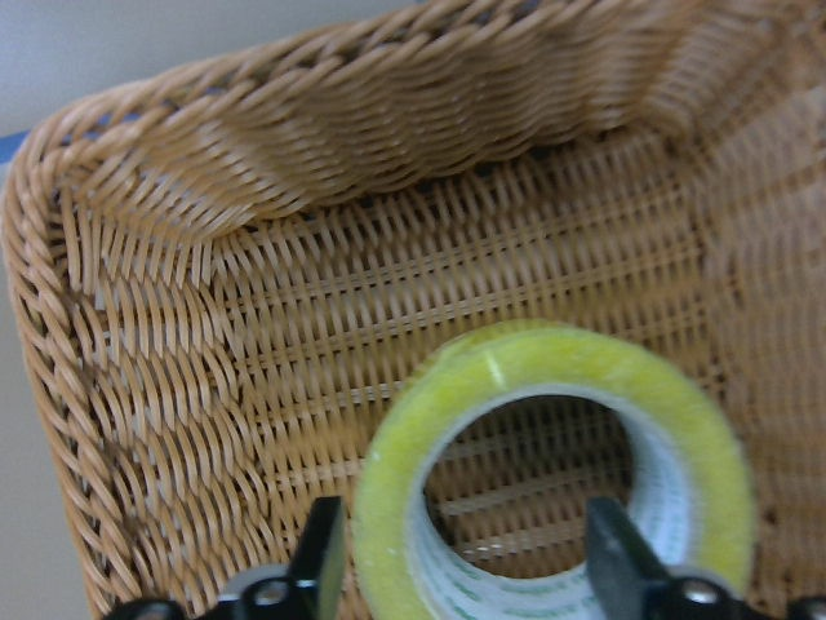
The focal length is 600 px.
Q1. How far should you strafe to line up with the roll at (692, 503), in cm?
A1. 6.8 cm to the right

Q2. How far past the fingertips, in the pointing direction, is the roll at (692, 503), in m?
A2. around 0.014 m

